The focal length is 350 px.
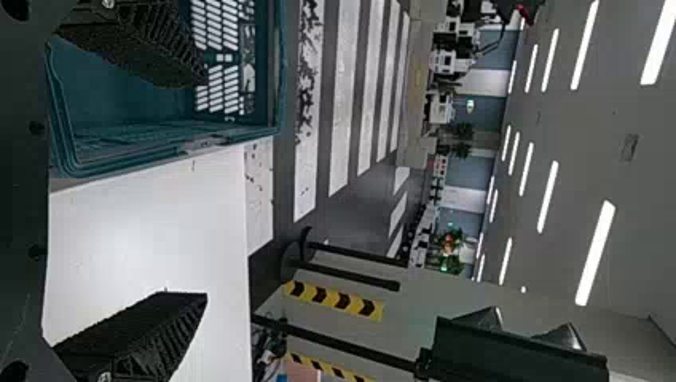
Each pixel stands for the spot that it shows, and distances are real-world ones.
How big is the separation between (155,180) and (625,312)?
3.79m

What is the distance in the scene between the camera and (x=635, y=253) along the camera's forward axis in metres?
2.92

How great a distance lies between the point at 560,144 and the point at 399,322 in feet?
15.67

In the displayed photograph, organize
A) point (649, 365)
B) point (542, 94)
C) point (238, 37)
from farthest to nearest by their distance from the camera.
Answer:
point (542, 94) > point (649, 365) > point (238, 37)

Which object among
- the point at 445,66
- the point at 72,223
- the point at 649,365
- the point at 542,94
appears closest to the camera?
the point at 72,223

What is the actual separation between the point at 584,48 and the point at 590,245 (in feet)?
10.29

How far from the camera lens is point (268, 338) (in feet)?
8.35

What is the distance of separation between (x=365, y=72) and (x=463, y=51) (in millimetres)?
6118

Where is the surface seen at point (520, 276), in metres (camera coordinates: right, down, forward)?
(3.547, 1.694, 6.687)

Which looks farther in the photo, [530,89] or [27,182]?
[530,89]

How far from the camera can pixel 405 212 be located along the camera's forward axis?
927.6cm

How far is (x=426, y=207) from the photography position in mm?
13380

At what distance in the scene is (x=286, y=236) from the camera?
104.42 inches

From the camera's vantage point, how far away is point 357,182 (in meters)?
4.34

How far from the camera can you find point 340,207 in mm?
3809

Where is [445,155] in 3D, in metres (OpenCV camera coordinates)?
(4.458, -1.426, 14.350)

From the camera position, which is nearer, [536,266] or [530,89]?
[536,266]

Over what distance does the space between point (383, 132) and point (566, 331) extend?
3925 mm

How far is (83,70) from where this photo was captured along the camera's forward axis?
1.240 feet

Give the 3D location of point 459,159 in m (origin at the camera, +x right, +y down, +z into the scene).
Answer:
(5.036, -1.223, 14.290)

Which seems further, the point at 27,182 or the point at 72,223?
the point at 72,223

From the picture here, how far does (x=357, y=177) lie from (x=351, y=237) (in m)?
0.79

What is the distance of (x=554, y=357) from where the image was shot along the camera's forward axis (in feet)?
4.93
